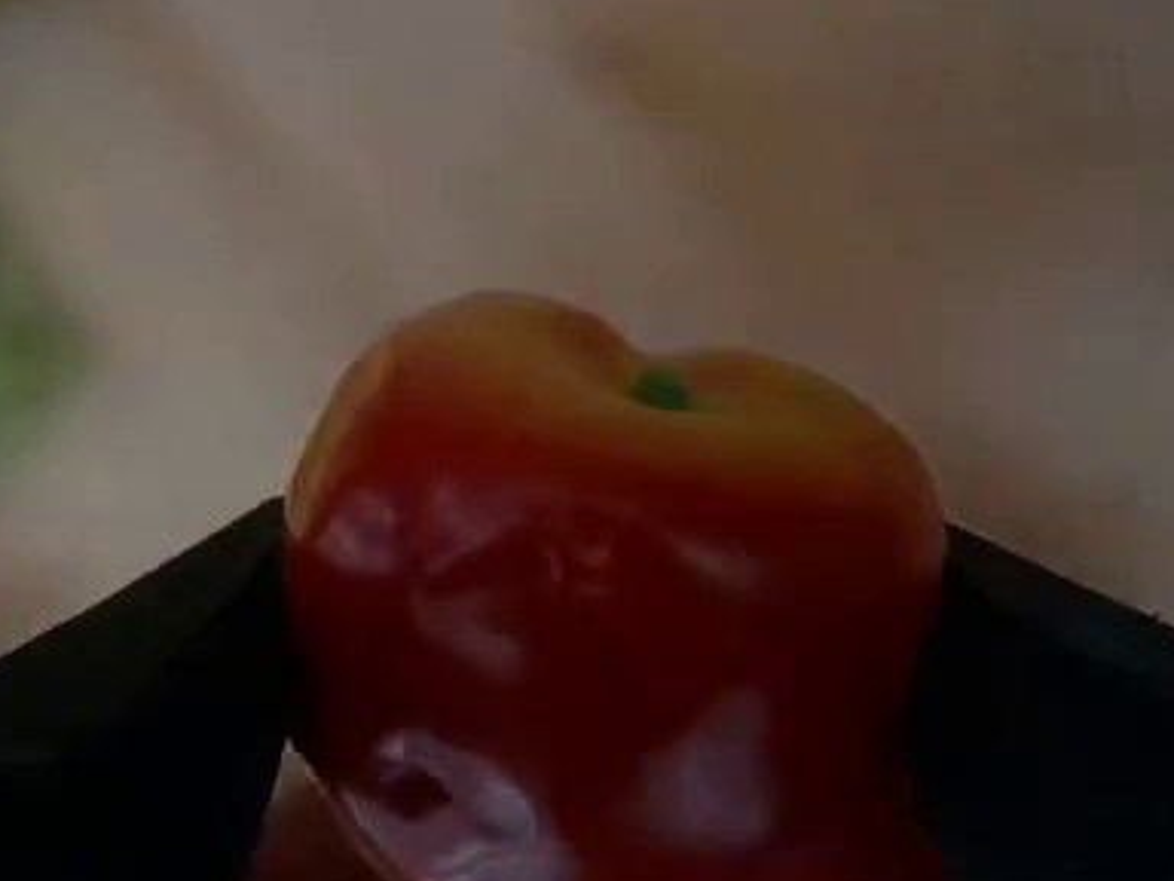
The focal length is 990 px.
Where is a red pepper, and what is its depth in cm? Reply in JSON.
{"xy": [612, 567], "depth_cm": 7.6}
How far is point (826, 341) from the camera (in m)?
0.149
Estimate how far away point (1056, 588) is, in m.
0.083
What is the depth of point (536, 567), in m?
0.077
